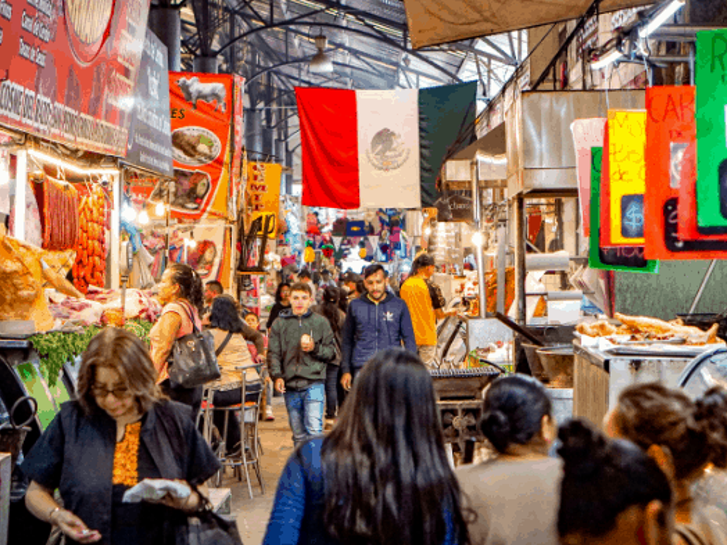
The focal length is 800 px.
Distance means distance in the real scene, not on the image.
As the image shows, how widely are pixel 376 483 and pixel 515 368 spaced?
234 inches

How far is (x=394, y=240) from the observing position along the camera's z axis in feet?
111

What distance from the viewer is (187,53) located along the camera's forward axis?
22488 mm

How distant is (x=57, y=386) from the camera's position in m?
5.23

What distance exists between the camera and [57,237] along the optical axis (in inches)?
258

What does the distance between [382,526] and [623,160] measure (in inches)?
165

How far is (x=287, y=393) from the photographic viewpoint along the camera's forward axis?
23.4 ft

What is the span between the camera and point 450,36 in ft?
21.9

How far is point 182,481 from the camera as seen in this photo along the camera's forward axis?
2.93m

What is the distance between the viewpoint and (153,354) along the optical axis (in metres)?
6.14

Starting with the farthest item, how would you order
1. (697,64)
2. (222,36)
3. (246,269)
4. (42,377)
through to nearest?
1. (222,36)
2. (246,269)
3. (42,377)
4. (697,64)

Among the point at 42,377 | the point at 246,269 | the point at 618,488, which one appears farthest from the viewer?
the point at 246,269

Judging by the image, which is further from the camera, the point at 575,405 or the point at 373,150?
the point at 373,150

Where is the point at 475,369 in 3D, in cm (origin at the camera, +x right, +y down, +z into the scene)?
(87, 76, 619)

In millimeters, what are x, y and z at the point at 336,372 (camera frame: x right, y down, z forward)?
(-304, 1128, 9033)

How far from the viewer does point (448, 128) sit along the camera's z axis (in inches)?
467

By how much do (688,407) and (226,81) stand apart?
10341mm

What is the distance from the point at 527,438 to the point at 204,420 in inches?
198

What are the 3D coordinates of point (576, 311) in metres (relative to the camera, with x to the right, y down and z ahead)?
(2.25, 0.41, 8.41)

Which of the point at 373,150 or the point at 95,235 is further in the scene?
the point at 373,150

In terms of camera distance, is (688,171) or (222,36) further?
(222,36)

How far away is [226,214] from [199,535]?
9052mm

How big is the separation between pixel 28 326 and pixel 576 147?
4.23 meters
